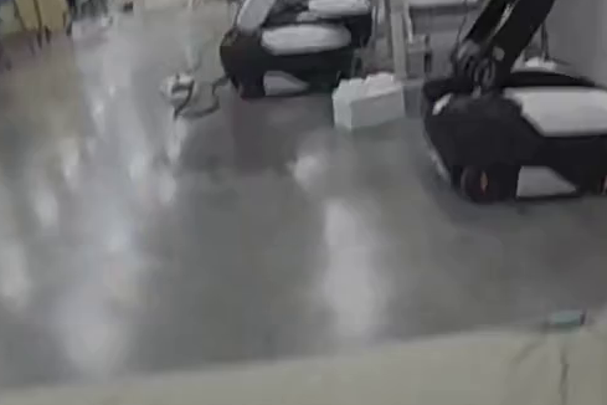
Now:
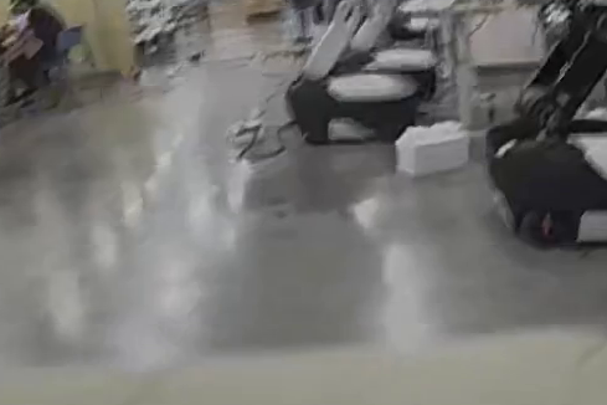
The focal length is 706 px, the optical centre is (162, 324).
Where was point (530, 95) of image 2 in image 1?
[465, 49]
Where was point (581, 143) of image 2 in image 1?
[517, 98]
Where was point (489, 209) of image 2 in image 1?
[427, 165]
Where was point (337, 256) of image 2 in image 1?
[276, 219]
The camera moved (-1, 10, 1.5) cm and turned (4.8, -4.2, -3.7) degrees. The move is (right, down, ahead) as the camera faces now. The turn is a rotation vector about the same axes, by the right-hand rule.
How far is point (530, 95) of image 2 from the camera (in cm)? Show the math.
Same point in image 1: (465, 49)
Lens distortion: too large to triangulate
Depth ≈ 212.5 cm
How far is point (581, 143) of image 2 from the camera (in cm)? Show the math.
Same point in image 1: (517, 98)
Lens distortion: too large to triangulate
Depth ≈ 197.7 cm
